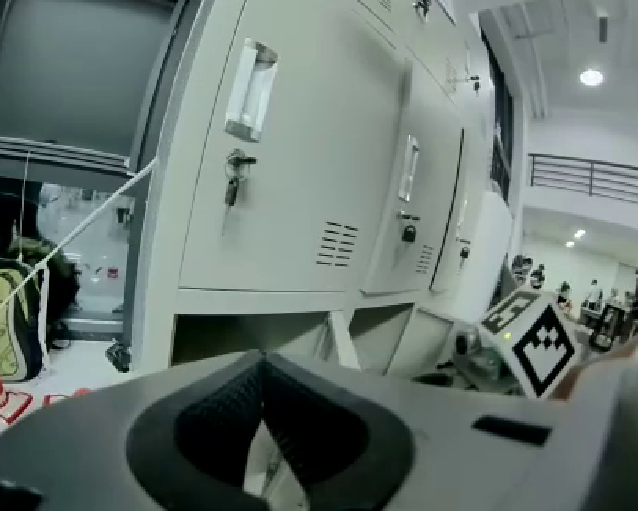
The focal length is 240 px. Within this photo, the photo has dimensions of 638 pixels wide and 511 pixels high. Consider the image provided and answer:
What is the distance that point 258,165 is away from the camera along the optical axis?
0.755 feet

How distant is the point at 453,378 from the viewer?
0.685ft

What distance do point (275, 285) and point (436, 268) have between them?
47.0 cm

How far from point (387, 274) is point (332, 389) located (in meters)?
0.373

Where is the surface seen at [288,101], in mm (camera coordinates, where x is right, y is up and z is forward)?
(-27, 170, 231)

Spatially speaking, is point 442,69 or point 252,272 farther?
point 442,69

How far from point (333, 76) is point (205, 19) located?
0.553ft

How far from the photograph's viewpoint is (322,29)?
0.233 m

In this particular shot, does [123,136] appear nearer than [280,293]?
No

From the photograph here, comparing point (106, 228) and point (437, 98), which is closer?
point (437, 98)

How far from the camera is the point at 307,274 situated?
0.316 m

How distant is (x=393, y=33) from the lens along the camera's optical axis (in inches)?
12.55

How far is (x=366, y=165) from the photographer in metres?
0.338

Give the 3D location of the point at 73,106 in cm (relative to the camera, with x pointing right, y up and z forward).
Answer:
(-86.4, 54.8, 46.7)

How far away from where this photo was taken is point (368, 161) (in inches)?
13.27

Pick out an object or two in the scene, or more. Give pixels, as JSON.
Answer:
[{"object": "open bottom lockers", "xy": [228, 334]}]

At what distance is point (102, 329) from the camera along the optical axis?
0.685 metres

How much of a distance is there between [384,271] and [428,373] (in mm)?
205
